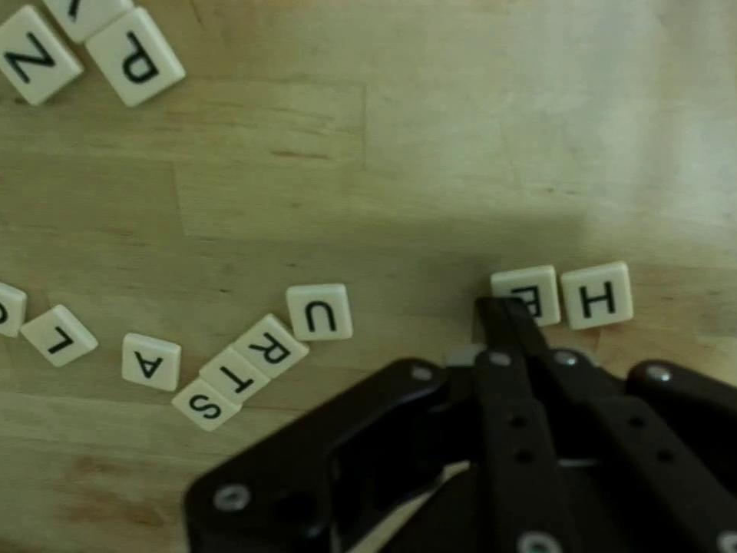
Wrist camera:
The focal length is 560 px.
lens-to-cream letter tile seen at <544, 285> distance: 166 mm
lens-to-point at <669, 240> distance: 155 mm
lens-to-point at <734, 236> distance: 153 mm
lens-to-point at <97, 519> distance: 249 mm
